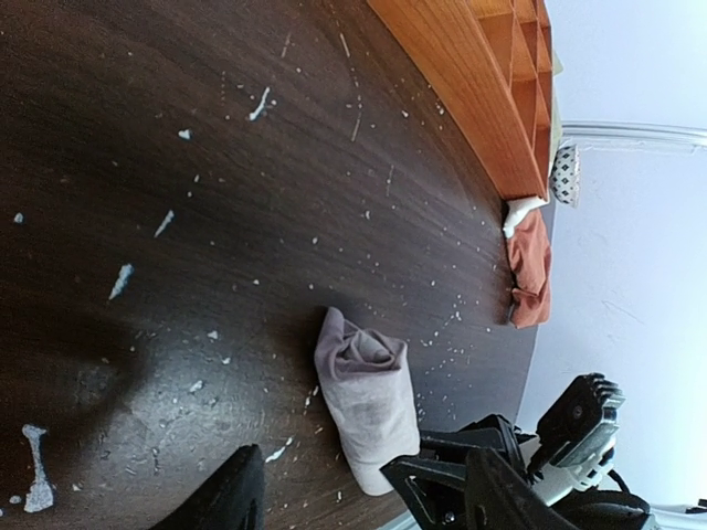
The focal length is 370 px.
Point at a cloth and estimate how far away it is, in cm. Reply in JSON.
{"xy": [361, 363], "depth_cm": 16.2}
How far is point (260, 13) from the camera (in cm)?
11.6
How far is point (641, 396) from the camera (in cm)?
60.7
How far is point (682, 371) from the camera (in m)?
0.565
